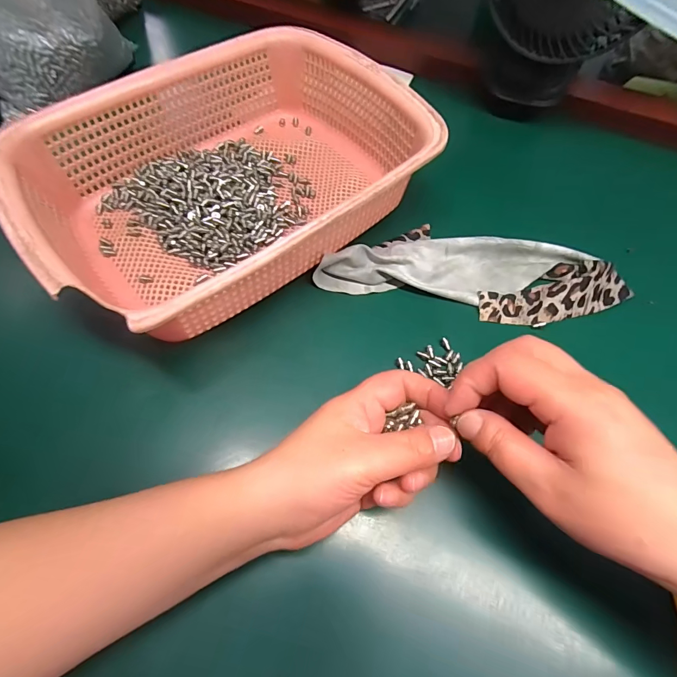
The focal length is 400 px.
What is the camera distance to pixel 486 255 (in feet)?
1.12

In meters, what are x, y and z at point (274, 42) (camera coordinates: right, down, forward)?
(-0.059, -0.271, 0.364)

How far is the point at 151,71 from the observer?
1.076 ft

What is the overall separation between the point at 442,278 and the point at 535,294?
78 millimetres

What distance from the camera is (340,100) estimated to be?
36.6cm

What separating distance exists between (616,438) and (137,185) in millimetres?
384

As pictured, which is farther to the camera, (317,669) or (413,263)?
(413,263)

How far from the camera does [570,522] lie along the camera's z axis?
0.566 ft

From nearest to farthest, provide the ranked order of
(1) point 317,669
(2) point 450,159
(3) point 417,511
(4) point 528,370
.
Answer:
(4) point 528,370, (1) point 317,669, (3) point 417,511, (2) point 450,159

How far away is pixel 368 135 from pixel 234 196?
5.32 inches

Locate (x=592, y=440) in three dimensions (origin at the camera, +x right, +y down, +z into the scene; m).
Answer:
(0.108, 0.043, 0.169)

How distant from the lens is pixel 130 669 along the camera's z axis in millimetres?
200

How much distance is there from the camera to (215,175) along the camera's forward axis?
1.152 ft

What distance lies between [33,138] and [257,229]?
0.17 m

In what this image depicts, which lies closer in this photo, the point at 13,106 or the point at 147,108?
the point at 147,108

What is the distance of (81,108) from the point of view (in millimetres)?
306

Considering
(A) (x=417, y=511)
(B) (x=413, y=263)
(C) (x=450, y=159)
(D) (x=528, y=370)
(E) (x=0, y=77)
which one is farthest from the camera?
(C) (x=450, y=159)

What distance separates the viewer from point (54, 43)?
0.35m

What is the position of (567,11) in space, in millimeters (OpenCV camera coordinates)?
(215, -307, 372)

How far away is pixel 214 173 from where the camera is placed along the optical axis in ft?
1.15

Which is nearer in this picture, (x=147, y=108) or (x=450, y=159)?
(x=147, y=108)

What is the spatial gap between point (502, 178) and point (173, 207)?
0.40 metres

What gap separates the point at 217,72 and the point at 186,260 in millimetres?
180
